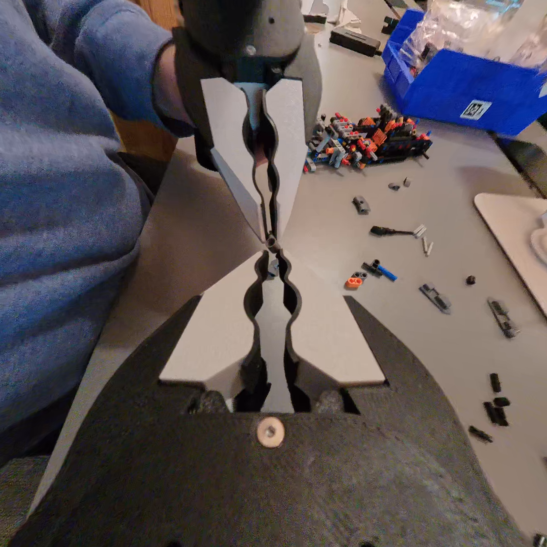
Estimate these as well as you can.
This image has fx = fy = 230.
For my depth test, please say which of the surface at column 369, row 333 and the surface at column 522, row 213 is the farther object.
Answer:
the surface at column 522, row 213
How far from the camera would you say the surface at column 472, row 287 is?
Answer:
26.9 cm
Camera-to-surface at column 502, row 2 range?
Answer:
34.2 cm
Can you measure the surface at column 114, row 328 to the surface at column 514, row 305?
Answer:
41.7 cm
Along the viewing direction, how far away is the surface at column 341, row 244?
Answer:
27.3 cm
